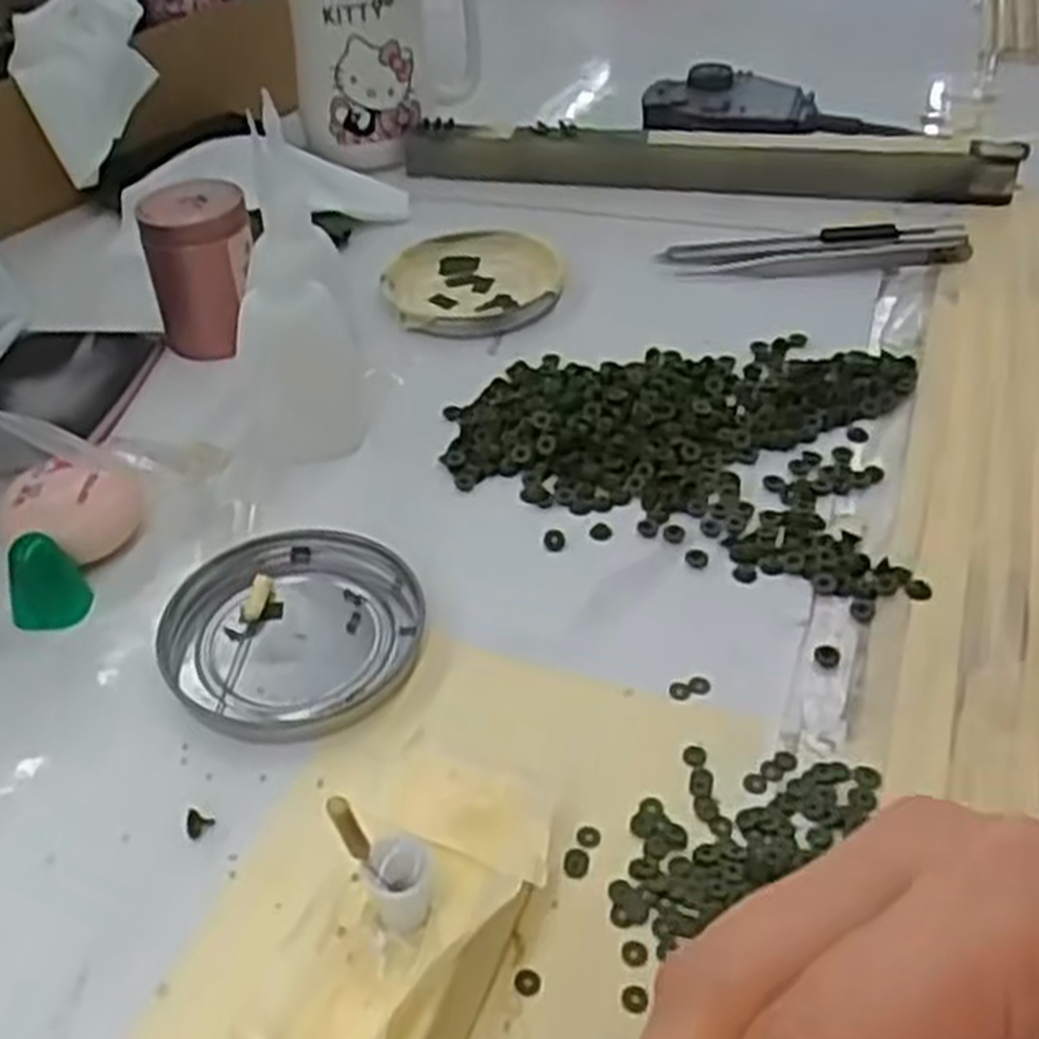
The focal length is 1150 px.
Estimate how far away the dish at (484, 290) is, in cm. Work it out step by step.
Edge pixels: (384, 293), (565, 274)
True size ≈ 8.3 cm
Size in the image = √((565 - 384)² + (293 - 274)²) = 182 px
Depth = focal length × true size / size in the image = 1150 × 8.3 / 182 = 52.4 cm
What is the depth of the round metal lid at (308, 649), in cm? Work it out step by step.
Edge pixels: (156, 632), (425, 632)
True size ≈ 8.2 cm
Size in the image = 425 - 156 = 269 px
Depth = focal length × true size / size in the image = 1150 × 8.2 / 269 = 35.1 cm
